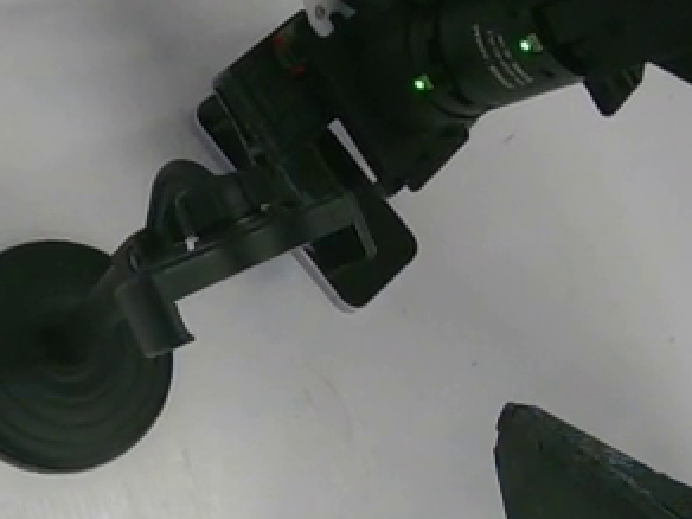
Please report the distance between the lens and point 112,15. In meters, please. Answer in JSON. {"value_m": 0.515}
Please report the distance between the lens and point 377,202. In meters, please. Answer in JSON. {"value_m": 0.538}
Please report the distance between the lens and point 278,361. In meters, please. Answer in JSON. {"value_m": 0.495}
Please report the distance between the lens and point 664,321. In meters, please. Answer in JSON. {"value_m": 0.658}
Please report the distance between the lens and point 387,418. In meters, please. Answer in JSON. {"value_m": 0.518}
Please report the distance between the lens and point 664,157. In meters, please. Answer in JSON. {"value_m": 0.716}
